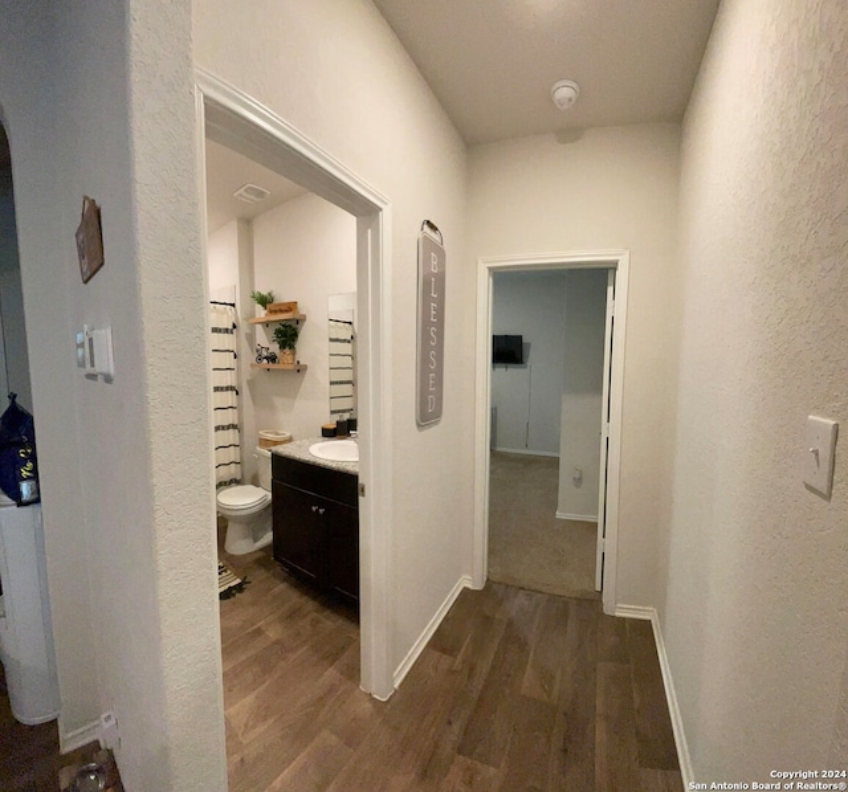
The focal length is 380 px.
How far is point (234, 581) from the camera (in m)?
2.377
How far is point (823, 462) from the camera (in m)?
0.598
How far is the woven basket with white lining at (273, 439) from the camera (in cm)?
306.1
